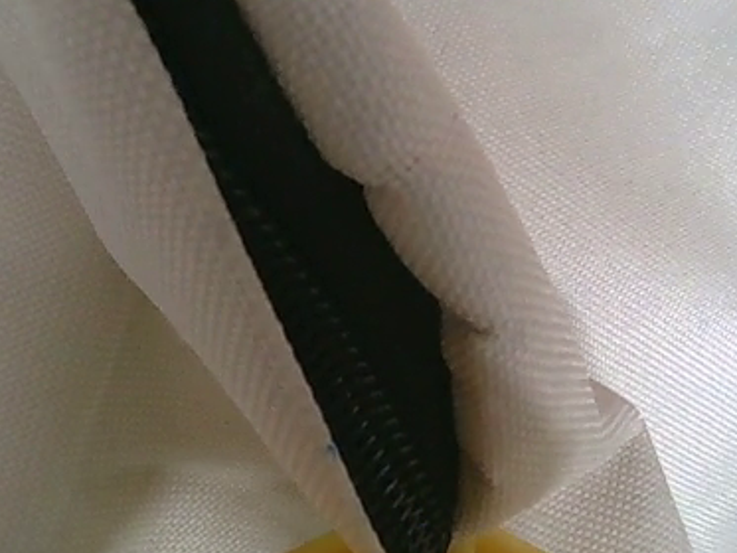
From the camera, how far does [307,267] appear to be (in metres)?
0.072

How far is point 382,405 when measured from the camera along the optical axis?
0.077 m

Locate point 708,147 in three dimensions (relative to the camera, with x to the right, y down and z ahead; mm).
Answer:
(58, -22, 131)

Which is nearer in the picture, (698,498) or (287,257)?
(287,257)

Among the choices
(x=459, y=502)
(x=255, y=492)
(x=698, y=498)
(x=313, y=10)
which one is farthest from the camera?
(x=698, y=498)

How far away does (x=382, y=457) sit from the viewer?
77mm

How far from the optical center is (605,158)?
125 mm

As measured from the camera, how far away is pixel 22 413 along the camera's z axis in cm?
10.5

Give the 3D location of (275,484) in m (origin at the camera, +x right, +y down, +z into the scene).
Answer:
(-0.013, 0.030, 0.114)

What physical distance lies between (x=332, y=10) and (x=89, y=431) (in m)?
0.071

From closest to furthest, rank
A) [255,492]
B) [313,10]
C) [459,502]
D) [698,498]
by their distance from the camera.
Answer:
1. [313,10]
2. [459,502]
3. [255,492]
4. [698,498]

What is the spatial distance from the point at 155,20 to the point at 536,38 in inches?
2.80

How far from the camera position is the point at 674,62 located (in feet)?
0.420

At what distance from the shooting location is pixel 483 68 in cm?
11.8

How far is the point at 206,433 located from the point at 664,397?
76 mm

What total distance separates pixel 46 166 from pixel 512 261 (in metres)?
0.061

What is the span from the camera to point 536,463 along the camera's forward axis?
0.273ft

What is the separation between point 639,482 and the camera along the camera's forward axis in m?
0.108

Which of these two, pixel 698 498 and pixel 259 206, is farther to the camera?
pixel 698 498

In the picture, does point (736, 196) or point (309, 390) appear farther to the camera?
point (736, 196)

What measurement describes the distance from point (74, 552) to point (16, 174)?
51 mm

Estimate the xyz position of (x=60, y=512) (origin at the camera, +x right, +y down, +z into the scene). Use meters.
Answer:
(-0.042, 0.032, 0.108)
